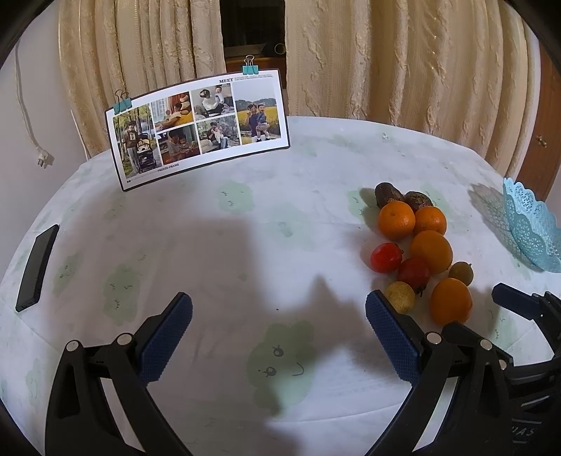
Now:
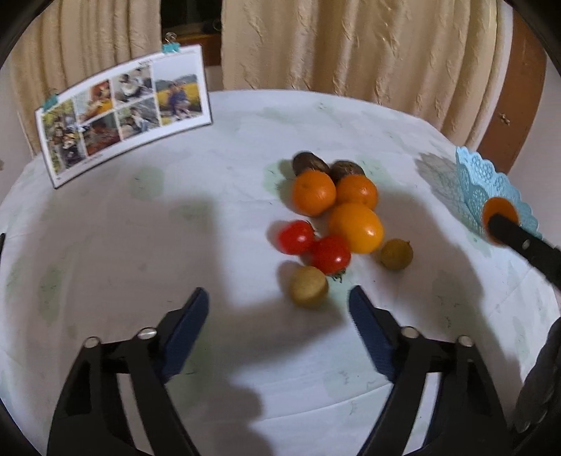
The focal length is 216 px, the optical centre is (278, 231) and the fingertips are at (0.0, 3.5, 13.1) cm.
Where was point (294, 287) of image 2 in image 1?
[392, 299]
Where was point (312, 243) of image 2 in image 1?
[400, 263]
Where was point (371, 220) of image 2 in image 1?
[444, 245]
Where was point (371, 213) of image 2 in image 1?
[443, 239]
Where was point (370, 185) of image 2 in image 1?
[441, 215]
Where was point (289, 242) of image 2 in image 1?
[381, 262]
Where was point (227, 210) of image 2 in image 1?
[321, 230]
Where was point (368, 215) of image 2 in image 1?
[442, 241]
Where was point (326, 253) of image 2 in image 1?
[412, 272]
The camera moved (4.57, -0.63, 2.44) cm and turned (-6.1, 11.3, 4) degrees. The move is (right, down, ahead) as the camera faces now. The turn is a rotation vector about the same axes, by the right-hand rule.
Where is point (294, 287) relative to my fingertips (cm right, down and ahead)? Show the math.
In image 1: (392, 299)
Lens distortion: too large to triangulate
Estimated depth ≈ 13.0 cm
Right of the camera = (x - centre x) × depth / focal length = (294 - 278) × 13.0 / 216 = 1.0 cm
Down from the camera = (y - centre y) × depth / focal length = (287 - 231) × 13.0 / 216 = 3.4 cm
Offset = (right, down, depth) - fingertips = (1.0, 3.4, 13.0) - (0.0, 3.5, 13.1) = (1.0, -0.1, -0.1) cm
If I closed now, would that point be between the fingertips? yes
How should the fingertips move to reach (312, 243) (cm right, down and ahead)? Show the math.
In image 1: (400, 263)
Lens distortion: too large to triangulate
Estimated depth ≈ 15.4 cm
Right of the camera = (x - centre x) × depth / focal length = (312 - 278) × 15.4 / 216 = 2.4 cm
Down from the camera = (y - centre y) × depth / focal length = (243 - 231) × 15.4 / 216 = 0.9 cm
Offset = (right, down, depth) - fingertips = (2.4, 0.9, 15.4) - (0.0, 3.5, 13.1) = (2.4, -2.6, 2.3) cm
If I closed now, would that point be between the fingertips? no
